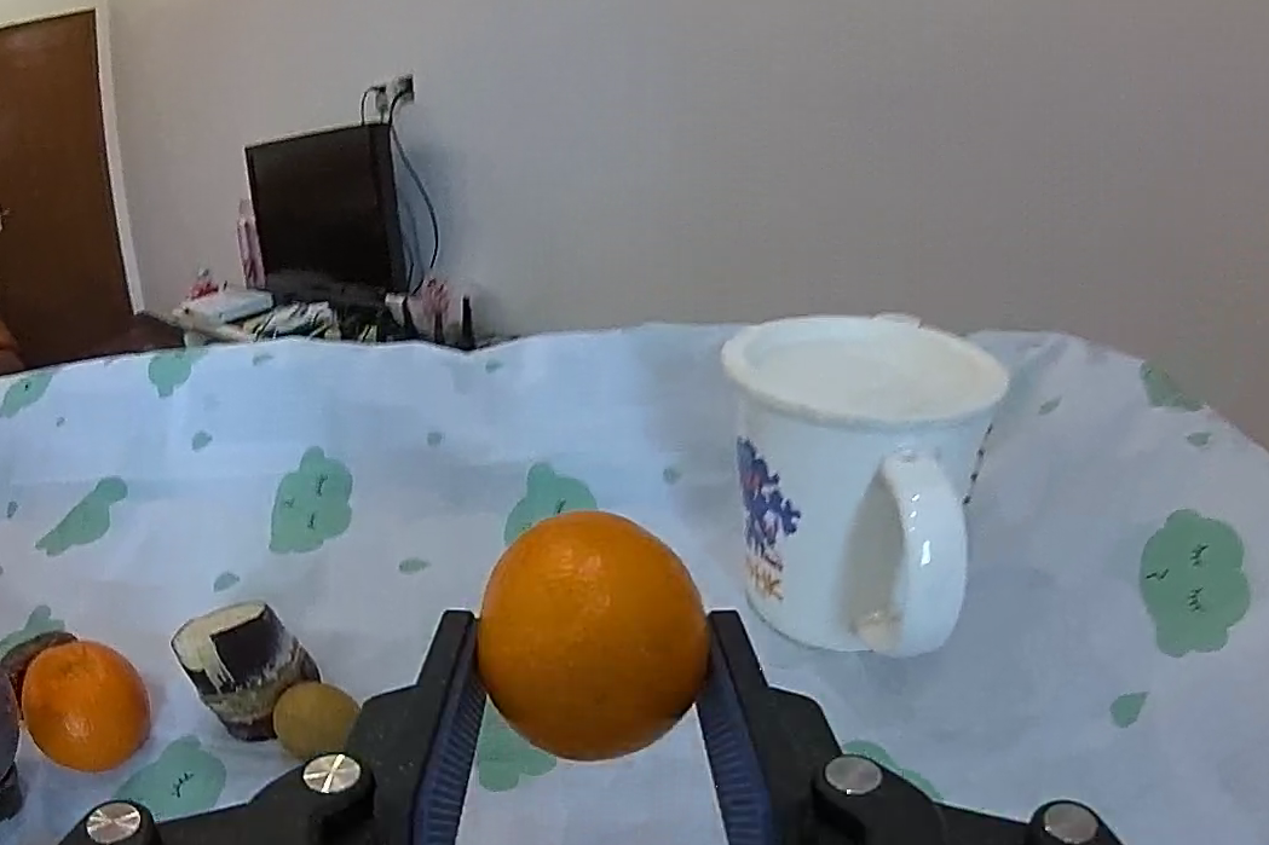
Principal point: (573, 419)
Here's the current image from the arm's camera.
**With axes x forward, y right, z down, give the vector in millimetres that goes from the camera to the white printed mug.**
(211, 80, 15)

